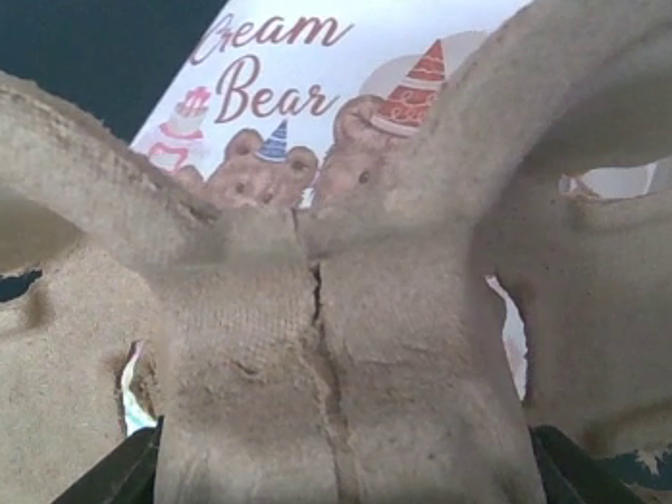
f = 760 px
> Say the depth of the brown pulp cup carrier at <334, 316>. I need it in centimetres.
7.6
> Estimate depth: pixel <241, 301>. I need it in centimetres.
7.8
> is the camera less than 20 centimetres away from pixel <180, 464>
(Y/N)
Y
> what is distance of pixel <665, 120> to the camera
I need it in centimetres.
9.4
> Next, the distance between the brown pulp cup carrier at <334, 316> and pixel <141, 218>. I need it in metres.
0.021
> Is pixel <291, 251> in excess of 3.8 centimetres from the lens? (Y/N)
Y
